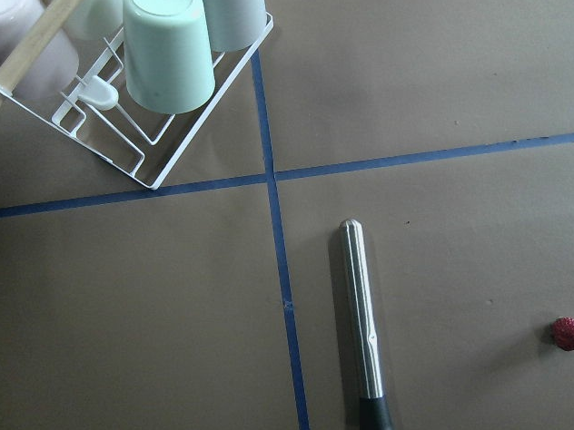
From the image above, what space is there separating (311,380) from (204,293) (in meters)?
0.137

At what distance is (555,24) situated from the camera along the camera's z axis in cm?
46.7

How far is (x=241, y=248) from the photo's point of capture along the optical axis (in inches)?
17.11

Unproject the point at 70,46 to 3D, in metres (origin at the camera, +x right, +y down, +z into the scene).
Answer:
(-0.188, -0.146, 0.367)

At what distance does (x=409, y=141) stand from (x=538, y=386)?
27.9 cm

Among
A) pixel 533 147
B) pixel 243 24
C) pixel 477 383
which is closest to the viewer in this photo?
pixel 243 24

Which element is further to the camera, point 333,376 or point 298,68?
point 298,68

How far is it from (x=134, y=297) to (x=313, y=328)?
18.4 centimetres

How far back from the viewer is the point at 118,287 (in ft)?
1.408

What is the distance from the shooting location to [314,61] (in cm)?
46.0

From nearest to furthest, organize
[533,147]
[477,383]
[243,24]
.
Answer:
1. [243,24]
2. [477,383]
3. [533,147]

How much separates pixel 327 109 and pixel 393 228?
145 millimetres

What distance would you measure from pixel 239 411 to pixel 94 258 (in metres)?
0.212

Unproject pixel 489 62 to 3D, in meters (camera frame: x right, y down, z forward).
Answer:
(0.222, -0.167, 0.461)

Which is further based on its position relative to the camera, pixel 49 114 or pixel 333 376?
pixel 49 114

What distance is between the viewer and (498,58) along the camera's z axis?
0.462 meters

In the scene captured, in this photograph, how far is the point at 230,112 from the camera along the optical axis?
0.453 metres

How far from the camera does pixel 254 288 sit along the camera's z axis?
42.9cm

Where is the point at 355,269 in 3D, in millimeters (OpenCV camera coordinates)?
(67, 54, 415)

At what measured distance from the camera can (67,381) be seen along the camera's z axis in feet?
1.368

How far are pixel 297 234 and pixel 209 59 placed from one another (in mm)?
188

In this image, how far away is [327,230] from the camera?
1.434 feet
